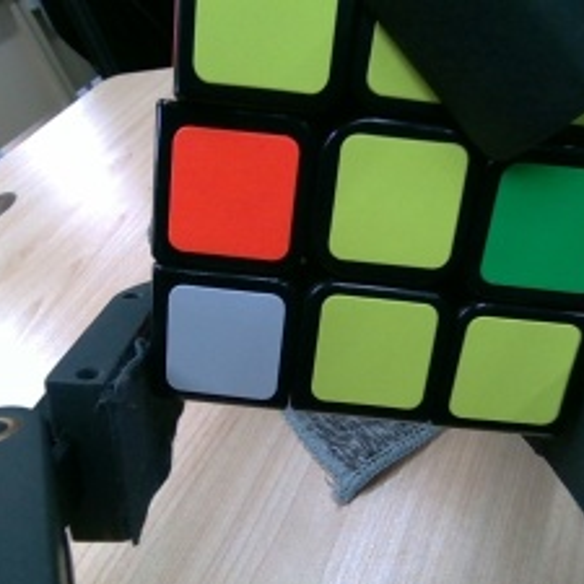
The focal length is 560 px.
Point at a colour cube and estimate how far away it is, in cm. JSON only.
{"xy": [385, 266], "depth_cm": 7.5}
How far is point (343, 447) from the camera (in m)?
0.196
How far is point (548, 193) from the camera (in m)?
0.071
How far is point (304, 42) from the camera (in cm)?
6.5
